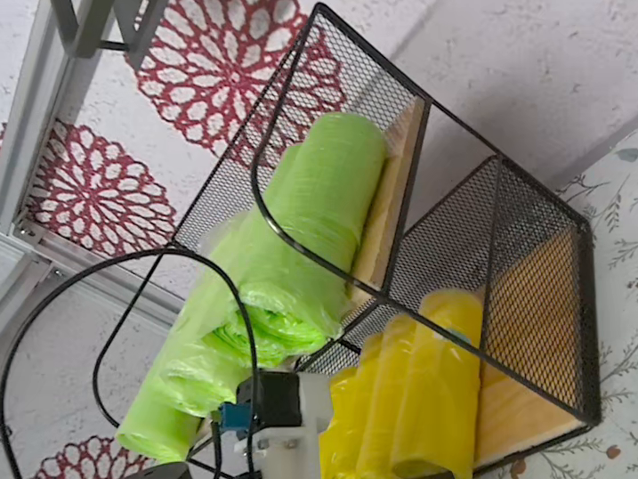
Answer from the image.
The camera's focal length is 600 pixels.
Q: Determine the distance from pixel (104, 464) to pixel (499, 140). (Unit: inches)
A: Somewhere around 23.3 in.
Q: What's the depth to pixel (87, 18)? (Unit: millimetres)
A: Roughly 424 mm from the viewpoint.
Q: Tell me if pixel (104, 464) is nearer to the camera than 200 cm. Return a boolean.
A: True
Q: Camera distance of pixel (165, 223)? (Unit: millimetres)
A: Its depth is about 788 mm.
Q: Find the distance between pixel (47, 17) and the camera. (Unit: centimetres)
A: Maybe 56.7 cm.
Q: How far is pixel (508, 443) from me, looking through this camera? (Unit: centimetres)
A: 38.6 cm, roughly.
